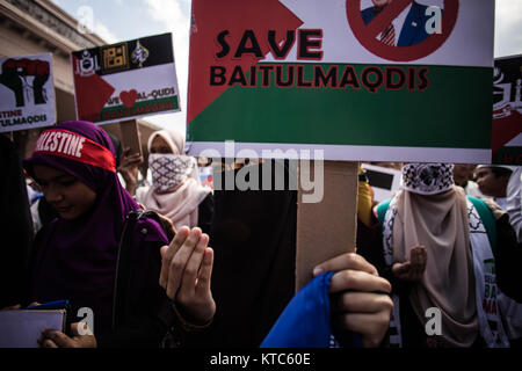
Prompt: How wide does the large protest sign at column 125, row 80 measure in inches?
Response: Width-wise, the large protest sign at column 125, row 80 comes in at 17.5 inches.

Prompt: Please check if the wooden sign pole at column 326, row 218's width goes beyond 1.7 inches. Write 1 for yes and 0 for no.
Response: 1

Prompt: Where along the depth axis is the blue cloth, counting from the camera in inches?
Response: From the viewpoint of this photo, the blue cloth is 19.1 inches away.

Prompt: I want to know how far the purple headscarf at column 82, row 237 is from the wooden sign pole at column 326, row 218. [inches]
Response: The Euclidean distance from the purple headscarf at column 82, row 237 to the wooden sign pole at column 326, row 218 measures 25.4 inches.

